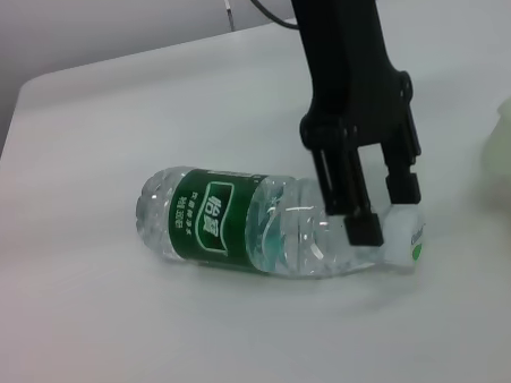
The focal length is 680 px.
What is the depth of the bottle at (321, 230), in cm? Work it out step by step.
Real size ≈ 18.2 cm
Edge pixels: (136, 208), (422, 242)
Size in pixels = √((422 − 136)² + (242 − 208)²) = 288 px
Distance = focal length × real size ÷ size in pixels = 680 × 18.2 ÷ 288 = 43.0 cm
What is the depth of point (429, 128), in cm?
56.3
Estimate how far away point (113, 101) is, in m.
0.691
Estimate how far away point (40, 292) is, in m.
0.447
